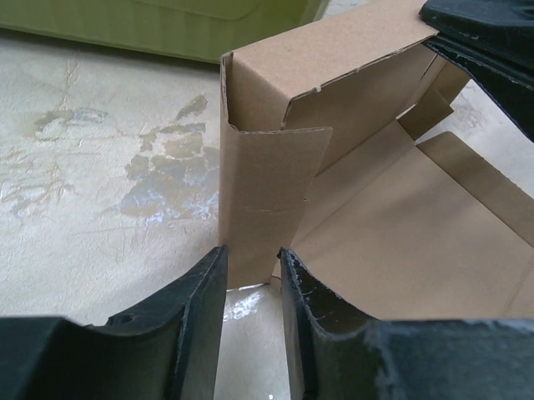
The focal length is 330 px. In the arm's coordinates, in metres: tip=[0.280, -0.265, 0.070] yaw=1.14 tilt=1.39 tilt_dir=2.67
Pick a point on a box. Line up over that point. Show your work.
Box: at (418, 231)
Going straight down, the gripper lands at: (254, 256)
Offset right in the picture: about 0.135 m
Offset up in the picture: about 0.052 m
Picture right, in the arm's axes = (cos(yaw), sin(yaw)) = (cos(1.14), sin(1.14)) = (0.418, 0.909)
Picture up, in the arm's axes = (-sin(yaw), cos(yaw)) = (-0.909, 0.418)
Move = offset right * picture right + offset up * picture up = 0.135 * (0.418, 0.909) + 0.052 * (-0.909, 0.418) = (0.009, 0.144) m
New position = tip + move = (0.280, -0.265) + (0.009, 0.144) = (0.289, -0.121) m
Distance to move = sqrt(0.009^2 + 0.144^2) = 0.144 m
Lined up before the move (within 0.02 m)? 0.144 >= 0.02, so no
